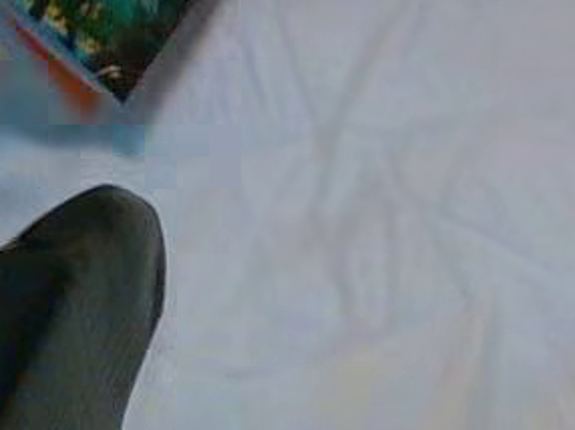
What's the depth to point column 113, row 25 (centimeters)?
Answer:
Approximately 35.2 cm.
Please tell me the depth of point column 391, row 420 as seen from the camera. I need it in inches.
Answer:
Approximately 10.8 in.
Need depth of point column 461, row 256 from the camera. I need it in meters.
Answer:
Approximately 0.312 m.
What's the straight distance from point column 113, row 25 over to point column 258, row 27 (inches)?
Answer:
Approximately 3.6 in.
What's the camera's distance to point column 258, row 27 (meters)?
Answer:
Approximately 0.419 m.
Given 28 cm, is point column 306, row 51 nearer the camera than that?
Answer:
No.
